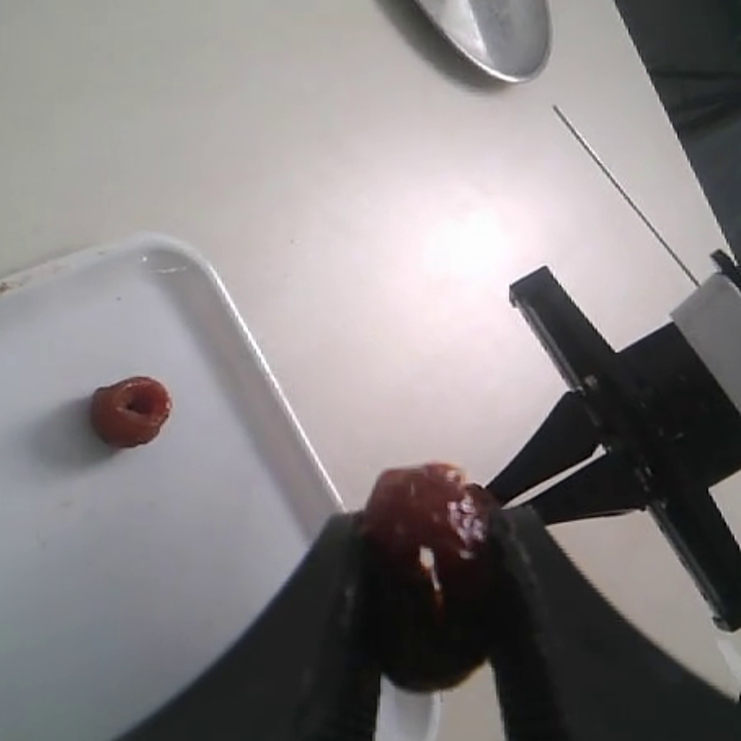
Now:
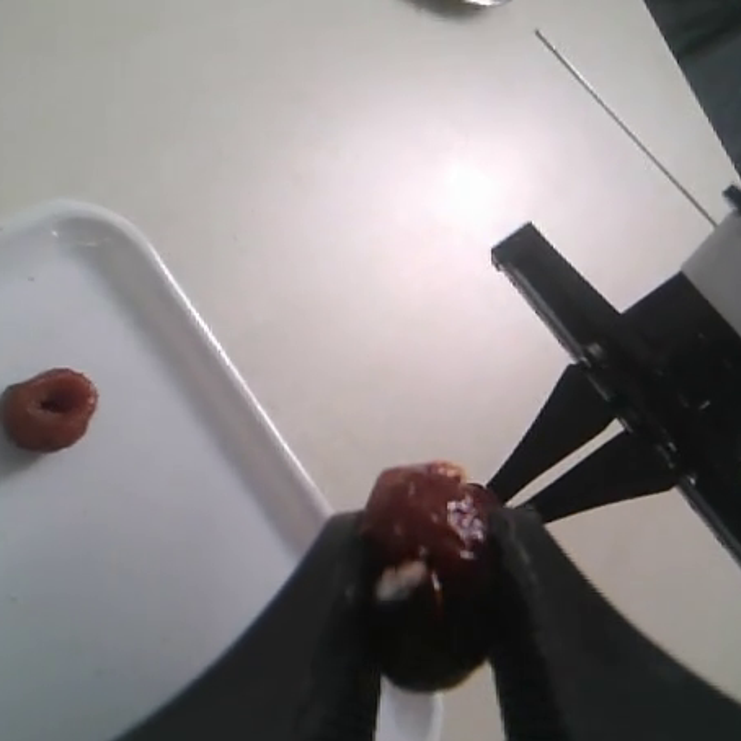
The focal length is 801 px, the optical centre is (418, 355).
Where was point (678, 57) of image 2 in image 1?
[679, 132]
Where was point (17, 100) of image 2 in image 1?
[116, 144]
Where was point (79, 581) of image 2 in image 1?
[142, 563]
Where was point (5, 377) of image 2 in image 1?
[93, 381]
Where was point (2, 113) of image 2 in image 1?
[103, 155]
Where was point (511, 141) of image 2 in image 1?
[527, 204]
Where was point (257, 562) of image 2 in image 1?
[288, 562]
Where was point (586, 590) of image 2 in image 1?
on the gripper
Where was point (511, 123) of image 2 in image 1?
[528, 188]
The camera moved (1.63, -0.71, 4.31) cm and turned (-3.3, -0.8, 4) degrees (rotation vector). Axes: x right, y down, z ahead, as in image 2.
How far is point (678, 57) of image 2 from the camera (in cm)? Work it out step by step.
Same point in image 1: (679, 132)
Lens distortion: small
Without the rotation = (679, 132) rotated by (3.3, 0.8, -4) degrees = (678, 62)
Disparity in y = 62 - 57 = 5 px, too small to triangulate
Estimated depth ~ 219.8 cm
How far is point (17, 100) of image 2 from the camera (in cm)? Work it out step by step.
Same point in image 1: (116, 144)
Lens distortion: small
Without the rotation = (116, 144) rotated by (3.3, 0.8, -4) degrees = (108, 117)
Disparity in x = 108 - 17 = 91 px
Pixels from centre = 108 - 418 = -310 px
Depth = (focal length * move right - pixels from centre * move ahead) / disparity = (801 * 1.63 - (-310) * 4.31) / 91 = (1305.63 - (-1336.1)) / 91 = 2641.73 / 91 = 29.0 cm
